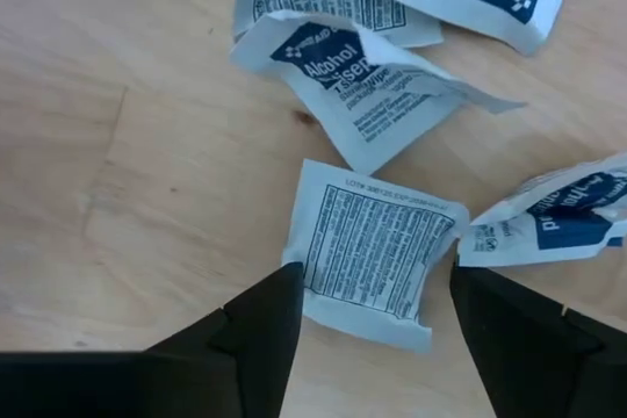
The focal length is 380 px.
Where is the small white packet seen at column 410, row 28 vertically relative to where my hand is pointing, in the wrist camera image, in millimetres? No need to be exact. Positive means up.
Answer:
65
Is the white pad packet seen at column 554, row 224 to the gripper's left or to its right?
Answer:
right
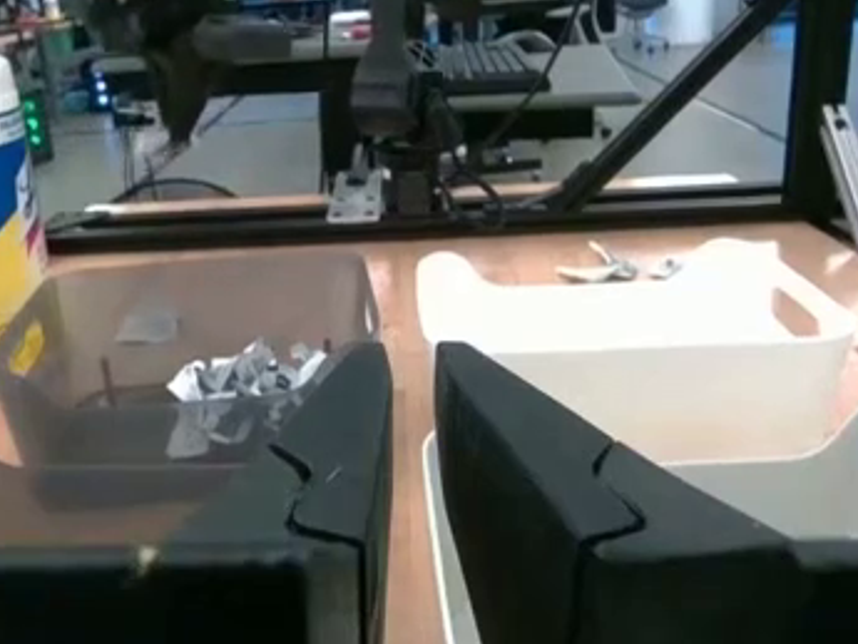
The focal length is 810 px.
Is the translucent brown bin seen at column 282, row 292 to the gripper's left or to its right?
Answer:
left
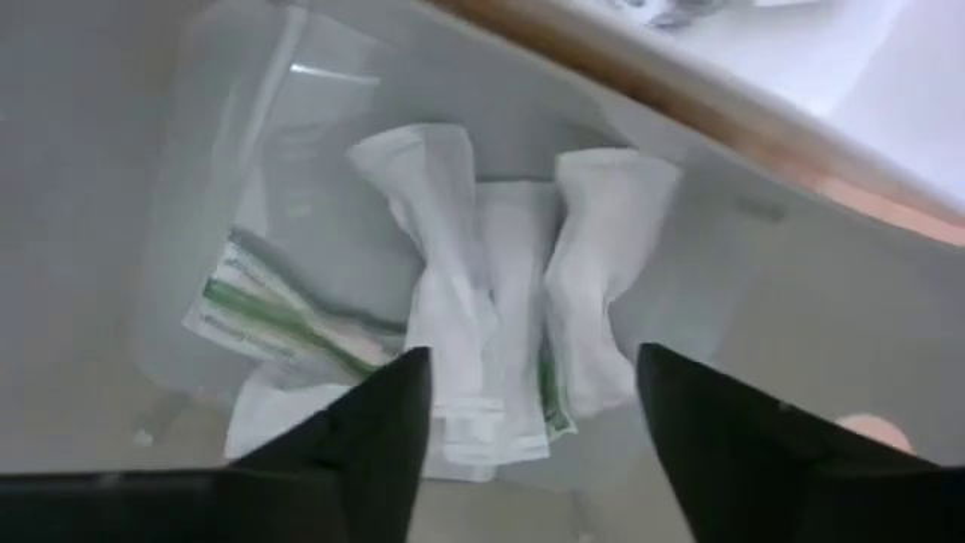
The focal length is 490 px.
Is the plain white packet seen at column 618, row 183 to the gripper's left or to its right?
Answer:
right
